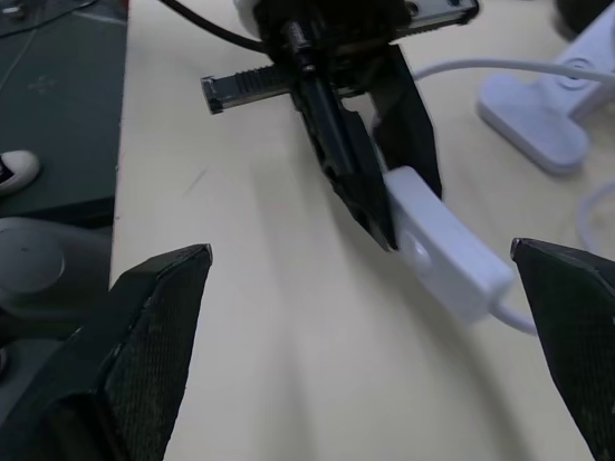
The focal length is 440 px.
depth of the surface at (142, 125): 265 millimetres
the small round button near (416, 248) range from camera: 141 millimetres
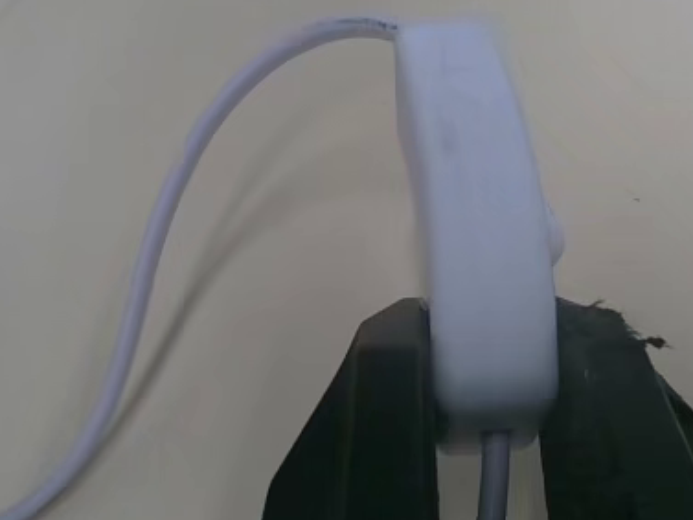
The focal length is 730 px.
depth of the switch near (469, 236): 79 millimetres
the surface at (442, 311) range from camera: 77 millimetres
